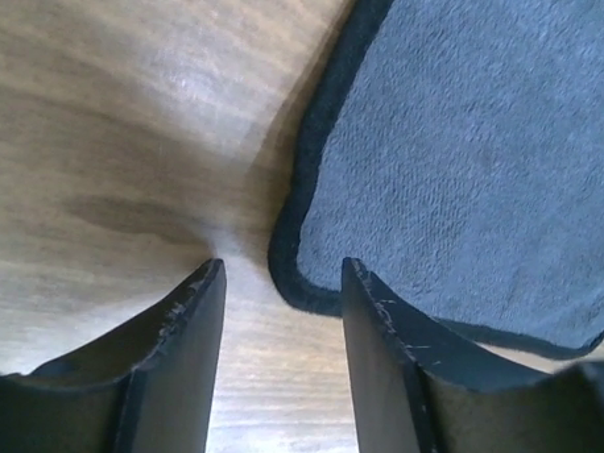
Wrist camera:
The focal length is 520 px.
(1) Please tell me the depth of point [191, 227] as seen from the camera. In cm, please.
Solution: It's 14.3 cm away.
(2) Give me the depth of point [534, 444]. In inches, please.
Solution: Roughly 1.7 in from the viewpoint.
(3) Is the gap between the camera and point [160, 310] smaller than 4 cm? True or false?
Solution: False.
